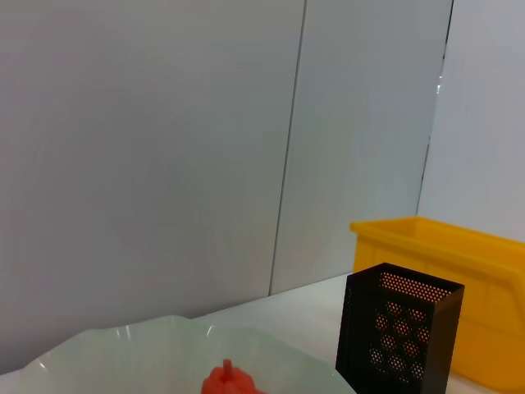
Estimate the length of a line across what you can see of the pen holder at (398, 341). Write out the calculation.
True size ≈ 9.1 cm
Edges: (341, 324), (454, 339)
Apparent size = √((454 − 341)² + (339 − 324)²) = 114 px
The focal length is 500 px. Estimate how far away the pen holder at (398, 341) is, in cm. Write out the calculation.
Distance from the camera = focal length × true size / apparent size = 500 × 9.1 / 114 = 39.9 cm
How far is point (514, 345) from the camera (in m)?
0.445
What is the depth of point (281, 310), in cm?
60.7
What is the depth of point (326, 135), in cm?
67.5
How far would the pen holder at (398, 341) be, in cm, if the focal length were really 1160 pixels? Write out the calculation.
Distance from the camera = focal length × true size / apparent size = 1160 × 9.1 / 114 = 92.6 cm
